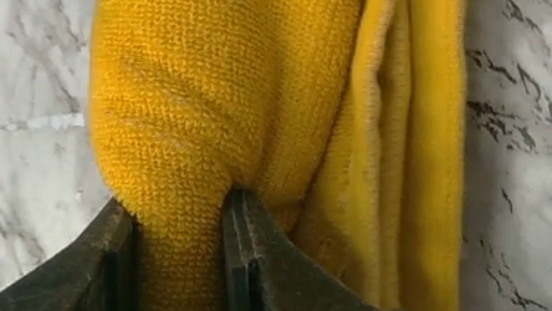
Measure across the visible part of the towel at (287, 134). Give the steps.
True span ≈ 7.5 cm
Edge pixels: (90, 134), (462, 134)
Apparent span = 462 − 90 = 372 px
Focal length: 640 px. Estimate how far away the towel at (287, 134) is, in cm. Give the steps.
Depth = focal length × true span ÷ apparent span = 640 × 7.5 ÷ 372 = 12.9 cm
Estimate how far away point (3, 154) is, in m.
0.343
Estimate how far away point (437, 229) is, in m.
0.126
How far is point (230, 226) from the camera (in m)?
0.118
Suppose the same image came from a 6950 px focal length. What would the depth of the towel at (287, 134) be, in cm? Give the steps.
Depth = focal length × true span ÷ apparent span = 6950 × 7.5 ÷ 372 = 140.1 cm
